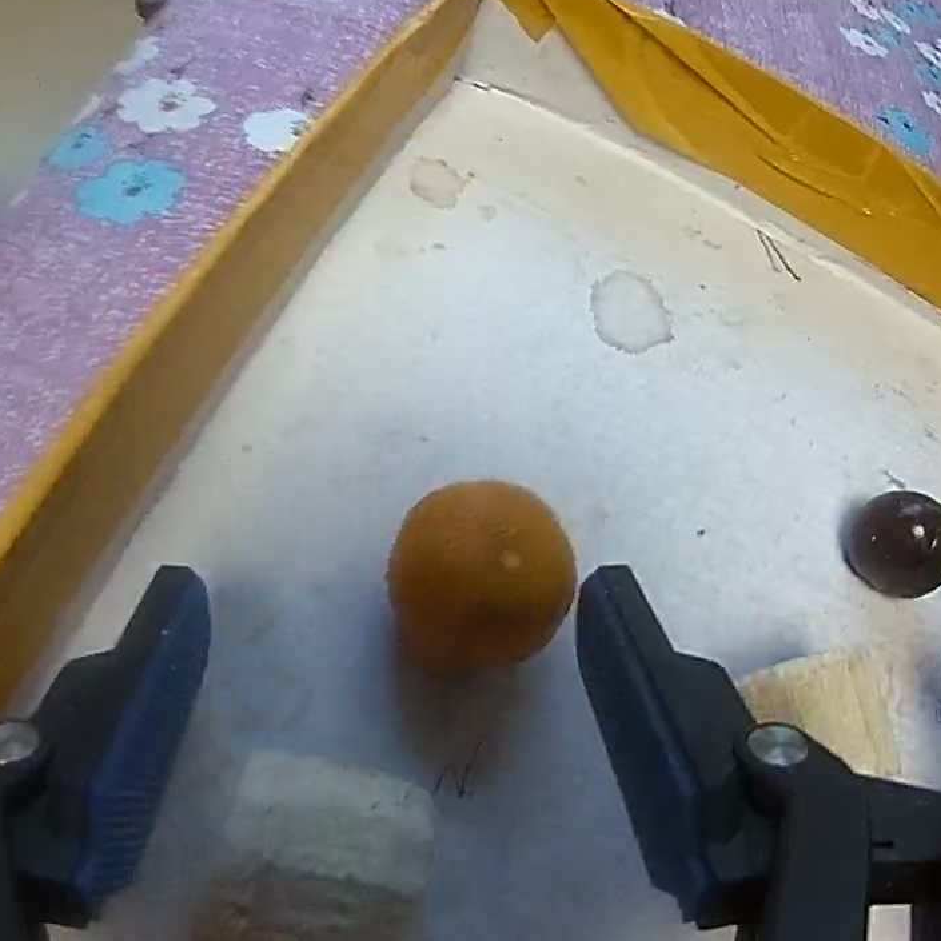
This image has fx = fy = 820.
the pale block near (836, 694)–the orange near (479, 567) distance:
6.6 centimeters
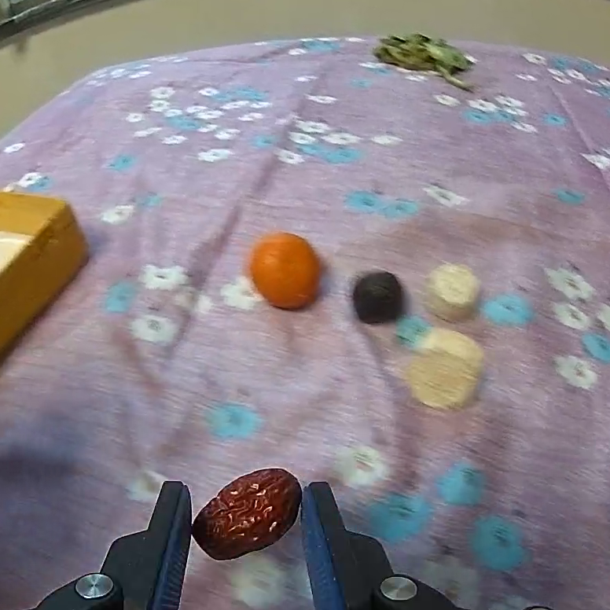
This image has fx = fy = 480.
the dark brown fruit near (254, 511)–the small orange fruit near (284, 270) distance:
12.5 centimeters
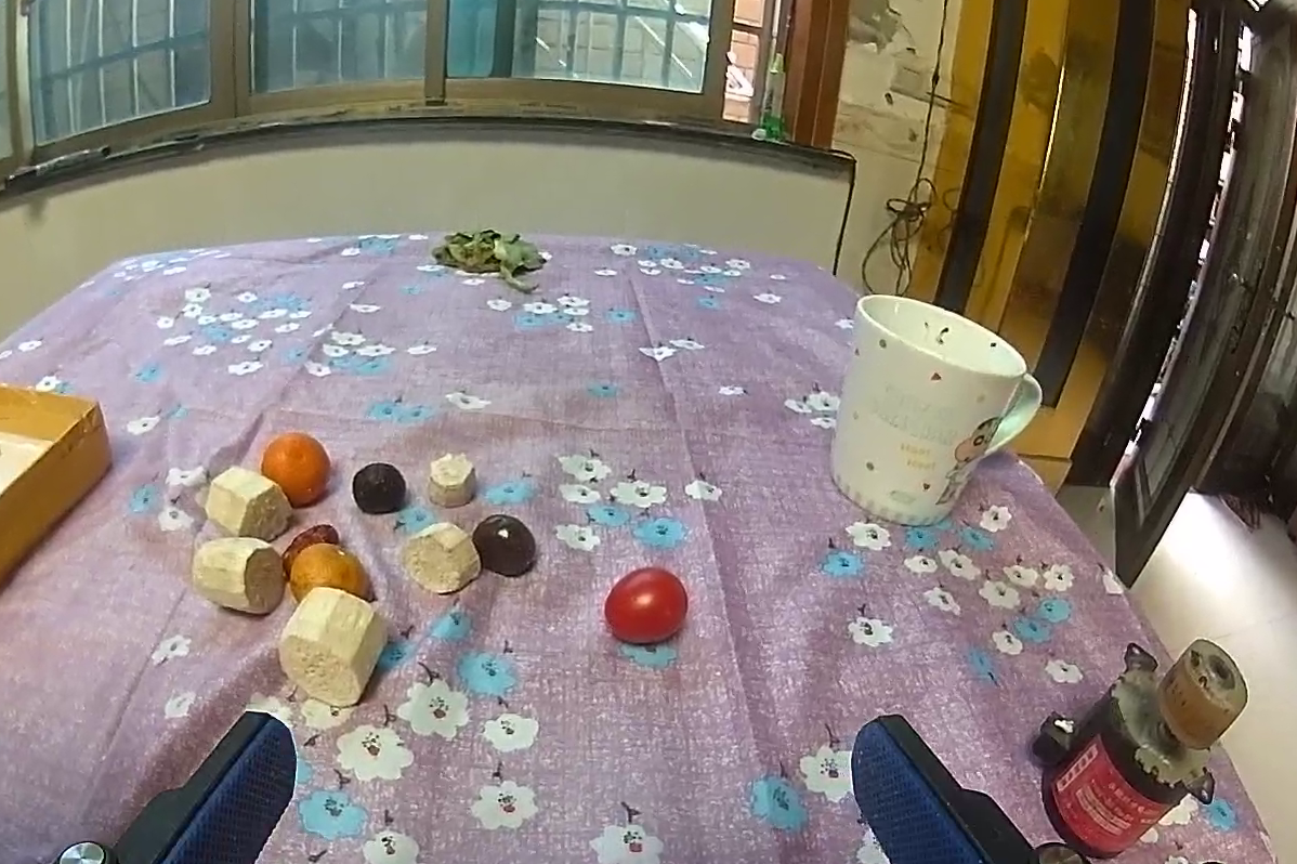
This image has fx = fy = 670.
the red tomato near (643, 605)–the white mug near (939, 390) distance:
17.9 centimeters
